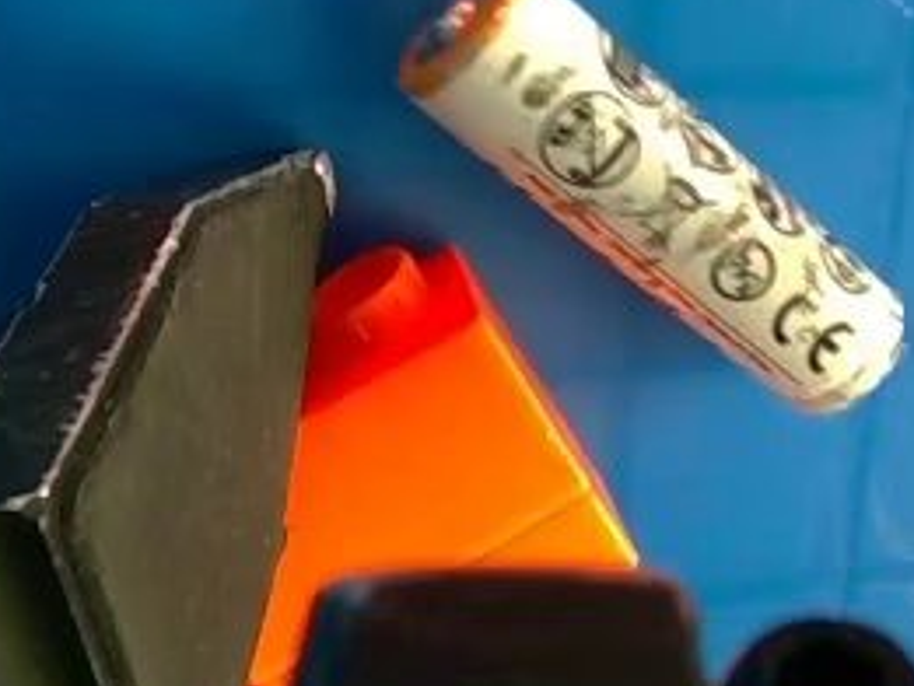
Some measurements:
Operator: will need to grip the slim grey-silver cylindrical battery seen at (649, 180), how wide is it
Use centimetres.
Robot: 1.3 centimetres
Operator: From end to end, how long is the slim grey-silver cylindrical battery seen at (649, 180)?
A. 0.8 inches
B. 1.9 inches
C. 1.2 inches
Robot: B
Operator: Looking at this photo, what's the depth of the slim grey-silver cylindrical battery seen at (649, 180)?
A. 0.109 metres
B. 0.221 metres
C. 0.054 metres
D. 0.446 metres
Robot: A
